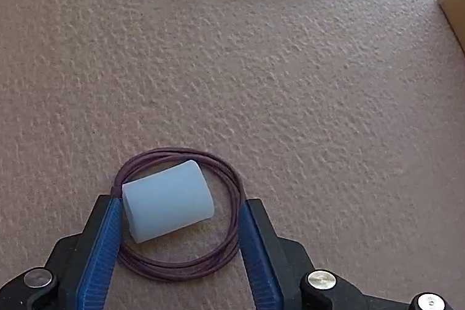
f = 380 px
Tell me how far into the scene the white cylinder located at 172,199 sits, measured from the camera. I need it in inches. 4.9 in.
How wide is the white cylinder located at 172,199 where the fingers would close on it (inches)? 0.8 in.
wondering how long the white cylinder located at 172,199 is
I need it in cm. 2.9 cm.
